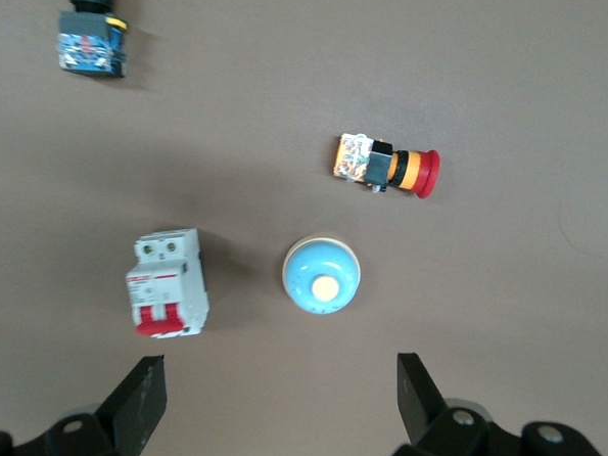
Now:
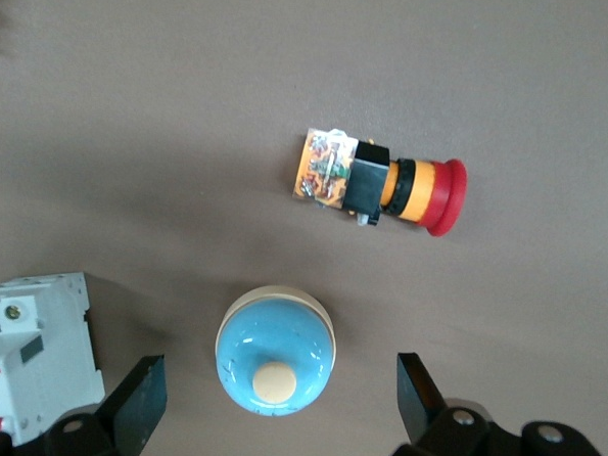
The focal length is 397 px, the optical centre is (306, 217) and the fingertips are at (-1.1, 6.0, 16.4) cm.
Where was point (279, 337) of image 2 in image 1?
[326, 262]
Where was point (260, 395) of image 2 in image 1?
[316, 296]
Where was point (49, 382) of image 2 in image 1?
[191, 288]
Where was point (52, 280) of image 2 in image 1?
[184, 231]
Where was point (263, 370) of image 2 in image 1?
[317, 281]
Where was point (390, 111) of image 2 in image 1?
[392, 120]
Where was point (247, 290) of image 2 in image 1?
[301, 238]
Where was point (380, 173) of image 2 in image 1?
[387, 159]
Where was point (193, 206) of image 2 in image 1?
[266, 184]
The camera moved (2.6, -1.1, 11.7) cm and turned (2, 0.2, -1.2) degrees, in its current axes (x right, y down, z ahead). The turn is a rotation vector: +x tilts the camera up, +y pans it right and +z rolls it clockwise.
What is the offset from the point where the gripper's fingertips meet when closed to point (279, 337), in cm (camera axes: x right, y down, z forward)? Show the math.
Match in image 1: (326, 262)
Lens distortion: small
Without the rotation = (326, 262) rotated by (-2, -0.2, 1.2) degrees = (324, 276)
Disparity in y = 276 - 337 = -61 px
Pixels from centre = 276 - 217 = 59 px
Depth = (focal length * move down - pixels from centre * move ahead) / disparity = (397 * (-1.1) - 59 * 11.7) / (-61) = (-436.7 - 690.3) / (-61) = -1127 / (-61) = 18.5 cm
Right of the camera = (x - centre x) * depth / focal length = (279 - 306) * 18.5 / 397 = -1.3 cm
Down from the camera = (y - centre y) * depth / focal length = (337 - 217) * 18.5 / 397 = 5.6 cm
Offset = (right, down, depth) - fingertips = (-1.3, 5.6, 18.5) - (-1.1, 6.0, 16.4) = (-0.2, -0.4, 2.1) cm
Would closing now pinch that exact spot? no
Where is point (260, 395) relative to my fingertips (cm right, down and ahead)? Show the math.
Match in image 1: (316, 296)
Lens distortion: small
Without the rotation = (316, 296) rotated by (-2, -0.2, 1.2) degrees = (313, 311)
Disparity in y = 311 - 395 = -84 px
Pixels from centre = 311 - 217 = 94 px
Depth = (focal length * move down - pixels from centre * move ahead) / disparity = (397 * (-1.1) - 94 * 11.7) / (-84) = (-436.7 - 1099.8) / (-84) = -1536.5 / (-84) = 18.3 cm
Right of the camera = (x - centre x) * depth / focal length = (260 - 306) * 18.3 / 397 = -2.1 cm
Down from the camera = (y - centre y) * depth / focal length = (395 - 217) * 18.3 / 397 = 8.2 cm
Offset = (right, down, depth) - fingertips = (-2.1, 8.2, 18.3) - (-1.1, 6.0, 16.4) = (-1.0, 2.2, 1.9) cm
Would closing now pinch that exact spot? no
